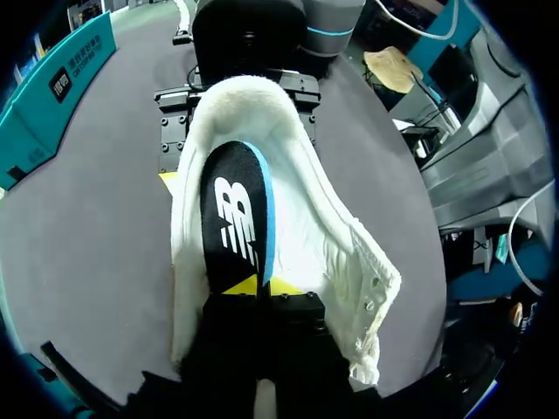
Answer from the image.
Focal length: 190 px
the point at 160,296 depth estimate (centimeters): 13.1
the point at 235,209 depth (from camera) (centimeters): 10.1
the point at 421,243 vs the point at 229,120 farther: point at 421,243
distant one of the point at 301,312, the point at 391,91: point at 391,91
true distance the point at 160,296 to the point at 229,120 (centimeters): 15.4
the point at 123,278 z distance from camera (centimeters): 12.5
